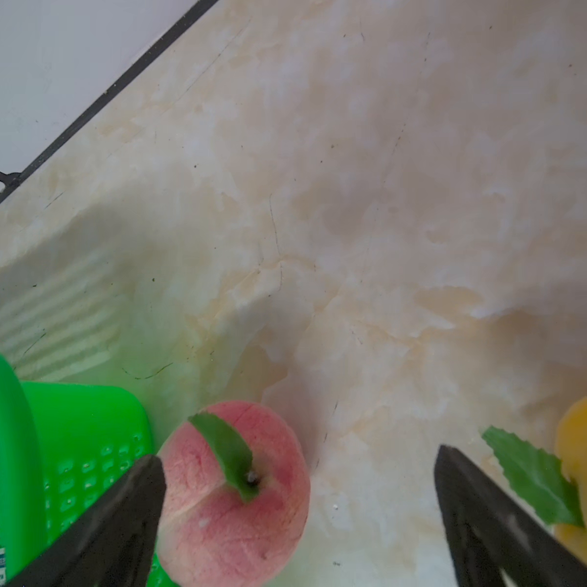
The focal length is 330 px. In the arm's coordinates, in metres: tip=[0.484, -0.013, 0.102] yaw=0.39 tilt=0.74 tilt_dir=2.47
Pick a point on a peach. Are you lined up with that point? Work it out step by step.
Peach: at (226, 543)
Going straight down, the gripper lands at: (365, 416)
Error right in the picture ≈ -0.038 m
Error up in the picture ≈ -0.034 m
Picture right, in the arm's axes = (cos(yaw), sin(yaw)) = (cos(0.39), sin(0.39)) = (0.925, 0.380)
Picture up, in the arm's axes = (-sin(yaw), cos(yaw)) = (-0.380, 0.925)
Move = error right × picture right + error up × picture up = -0.038 × (0.925, 0.380) + (-0.034) × (-0.380, 0.925) = (-0.022, -0.046) m
Target = tip + move = (0.484, -0.013) + (-0.022, -0.046) = (0.462, -0.059) m
Length of the move = √((-0.022)² + (-0.046)²) = 0.051 m
Lined up (within 0.02 m)? 0.051 ≥ 0.02, so no
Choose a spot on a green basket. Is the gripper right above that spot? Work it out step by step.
Green basket: at (27, 449)
Going straight down, the gripper lands at: (365, 416)
Error right in the picture ≈ -0.113 m
Error up in the picture ≈ -0.006 m
Picture right, in the arm's axes = (cos(yaw), sin(yaw)) = (cos(0.39), sin(0.39)) = (0.925, 0.380)
Picture up, in the arm's axes = (-sin(yaw), cos(yaw)) = (-0.380, 0.925)
Move = error right × picture right + error up × picture up = -0.113 × (0.925, 0.380) + (-0.006) × (-0.380, 0.925) = (-0.102, -0.048) m
Target = tip + move = (0.484, -0.013) + (-0.102, -0.048) = (0.382, -0.061) m
Length of the move = √((-0.102)² + (-0.048)²) = 0.113 m
Lined up (within 0.02 m)? 0.113 ≥ 0.02, so no
